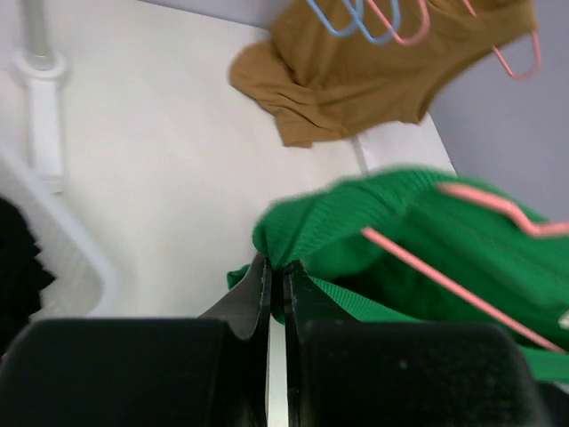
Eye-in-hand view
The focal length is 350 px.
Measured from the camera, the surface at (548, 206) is 70.4cm away.
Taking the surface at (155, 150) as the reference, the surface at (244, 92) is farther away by 11.5cm.
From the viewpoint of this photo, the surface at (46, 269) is 35.3cm away.
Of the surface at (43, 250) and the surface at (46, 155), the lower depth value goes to the surface at (43, 250).
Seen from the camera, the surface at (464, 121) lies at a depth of 85.2cm.
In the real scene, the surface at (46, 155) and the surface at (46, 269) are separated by 14.1cm, point to point.
